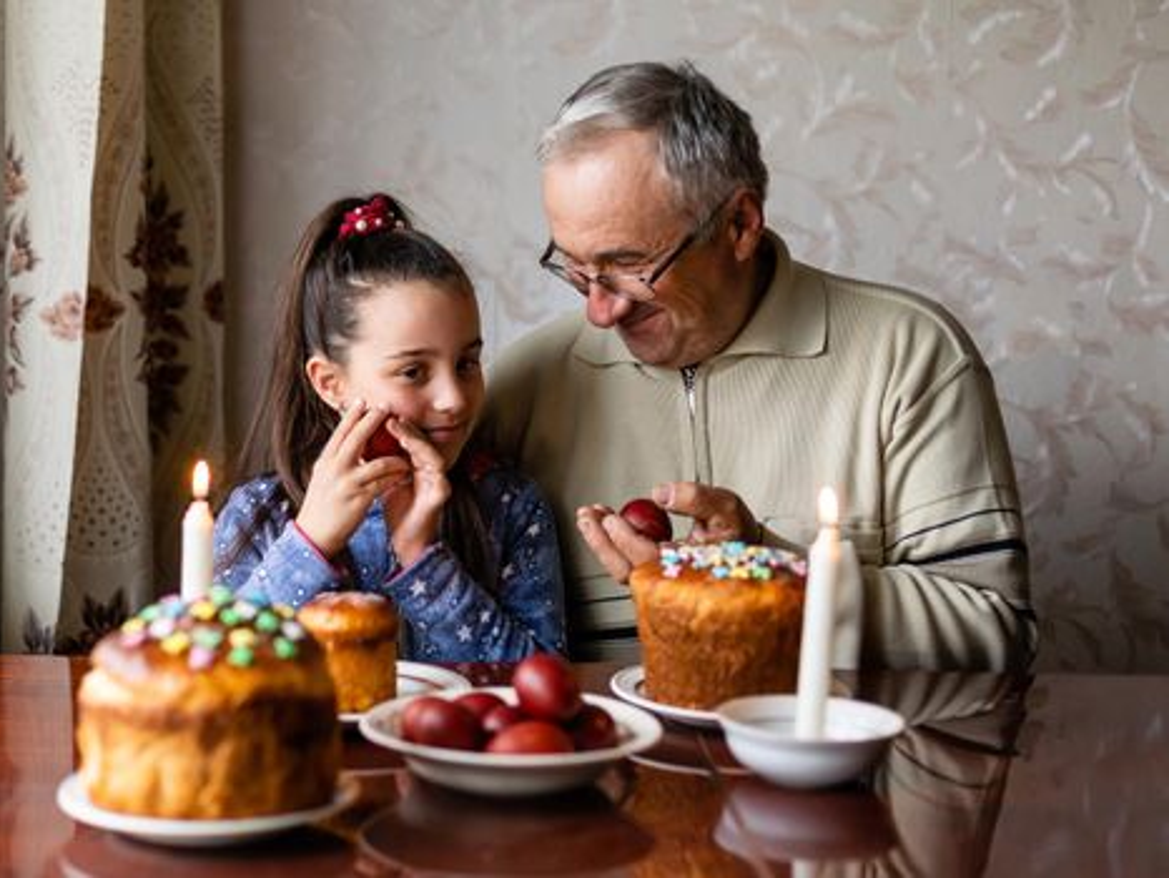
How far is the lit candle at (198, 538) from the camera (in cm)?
108.1
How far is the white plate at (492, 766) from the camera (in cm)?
105.9
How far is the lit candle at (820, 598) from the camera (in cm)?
103.8
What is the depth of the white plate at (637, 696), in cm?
133.2
